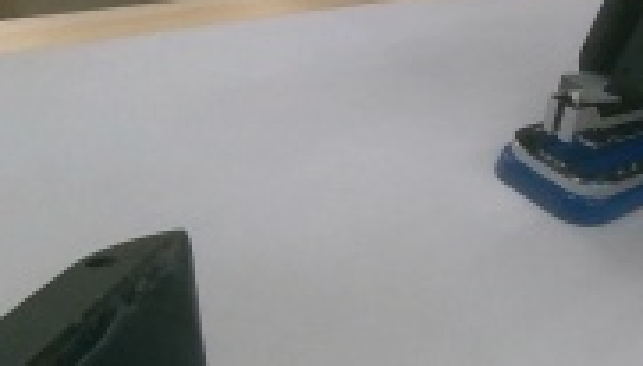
Tell me the distance from the viewpoint to the surface at (602, 47).
Answer: Approx. 30.5 centimeters
In terms of distance from the camera, does the surface at (328, 321) exceed the surface at (8, 108)? Answer yes or no.
Answer: No
Not the pixel distance, the real one: how far is the surface at (8, 108) from the surface at (602, 47)?
Answer: Approx. 24.7 centimeters
In this picture, how far from the camera is the surface at (150, 26)?
Answer: Approx. 45.0 centimeters
I want to know how far the surface at (271, 115) is from the camera.
Answer: Approx. 35.9 centimeters
Compute the depth of the surface at (470, 90) in camera coordinates.
Answer: Approx. 39.3 centimeters
